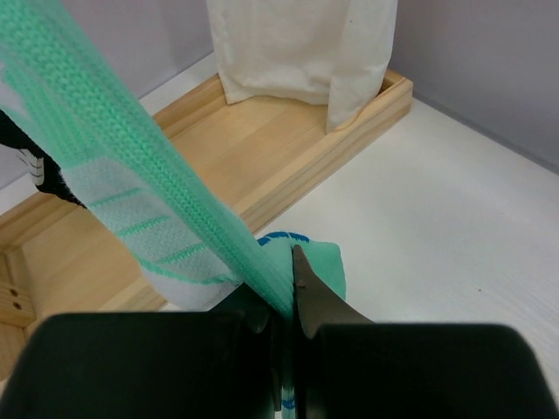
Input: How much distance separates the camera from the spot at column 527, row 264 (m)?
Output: 0.331 m.
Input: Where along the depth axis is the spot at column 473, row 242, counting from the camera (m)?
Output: 0.354 m.
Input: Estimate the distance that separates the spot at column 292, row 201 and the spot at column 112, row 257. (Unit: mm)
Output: 240 mm.
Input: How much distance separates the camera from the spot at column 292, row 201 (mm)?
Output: 418 mm.
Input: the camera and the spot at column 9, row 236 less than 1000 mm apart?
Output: Yes.
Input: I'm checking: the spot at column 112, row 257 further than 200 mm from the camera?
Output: Yes.
